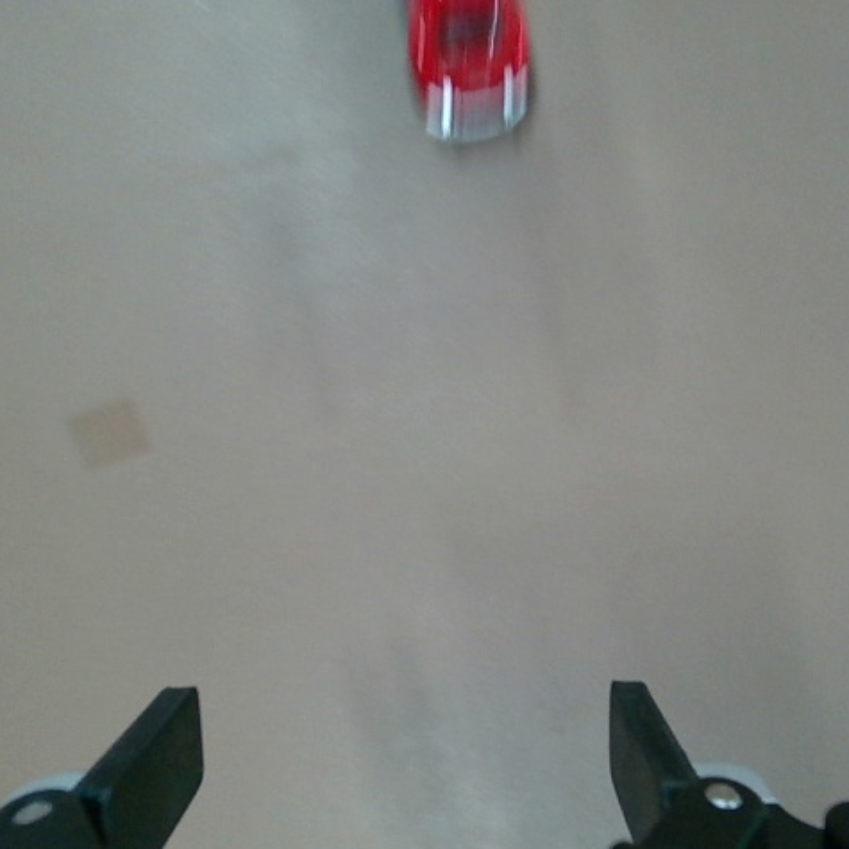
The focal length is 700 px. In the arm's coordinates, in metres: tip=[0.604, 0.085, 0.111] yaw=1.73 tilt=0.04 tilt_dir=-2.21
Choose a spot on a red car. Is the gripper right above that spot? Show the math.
Red car: at (469, 43)
Where the gripper would land: (436, 572)
Error right in the picture ≈ 0.017 m
Error up in the picture ≈ 0.210 m
Picture right, in the arm's axes = (cos(yaw), sin(yaw)) = (cos(1.73), sin(1.73)) = (-0.159, 0.987)
Picture up, in the arm's axes = (-sin(yaw), cos(yaw)) = (-0.987, -0.159)
Move = error right × picture right + error up × picture up = 0.017 × (-0.159, 0.987) + 0.210 × (-0.987, -0.159) = (-0.210, -0.017) m
Goal = tip + move = (0.604, 0.085) + (-0.210, -0.017) = (0.394, 0.068) m
Length of the move = √((-0.210)² + (-0.017)²) = 0.211 m
Lined up (within 0.02 m)? 0.211 ≥ 0.02, so no
